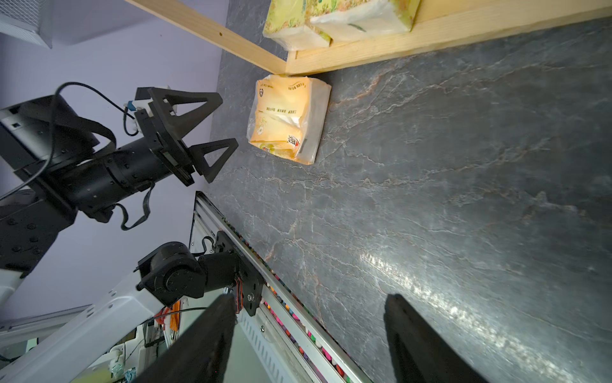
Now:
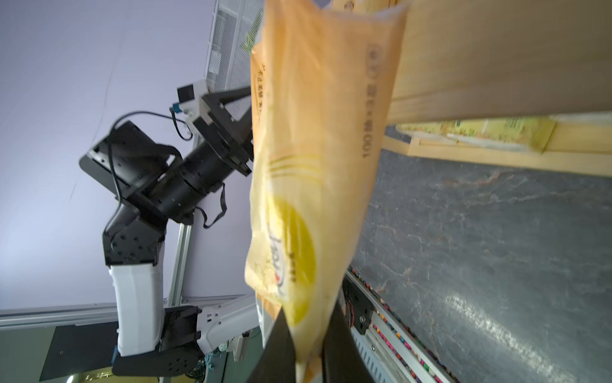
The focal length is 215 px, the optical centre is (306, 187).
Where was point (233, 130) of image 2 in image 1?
moved
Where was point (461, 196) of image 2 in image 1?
[341, 118]
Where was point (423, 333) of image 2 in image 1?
[308, 298]
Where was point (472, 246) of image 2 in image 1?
[353, 179]
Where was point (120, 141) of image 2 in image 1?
moved
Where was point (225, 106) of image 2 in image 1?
moved
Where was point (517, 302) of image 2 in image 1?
[396, 235]
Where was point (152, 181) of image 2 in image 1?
moved
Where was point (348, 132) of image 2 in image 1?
moved
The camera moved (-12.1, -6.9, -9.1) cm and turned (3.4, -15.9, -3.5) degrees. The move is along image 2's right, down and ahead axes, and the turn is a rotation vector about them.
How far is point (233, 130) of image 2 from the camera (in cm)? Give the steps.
Match in image 1: it moved, so can't triangulate
Depth ≈ 24.7 cm
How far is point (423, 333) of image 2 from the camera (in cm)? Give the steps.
Match in image 1: (308, 298)
Lens distortion: small, but non-square pixels can throw off triangulation
Depth ≈ 34.8 cm
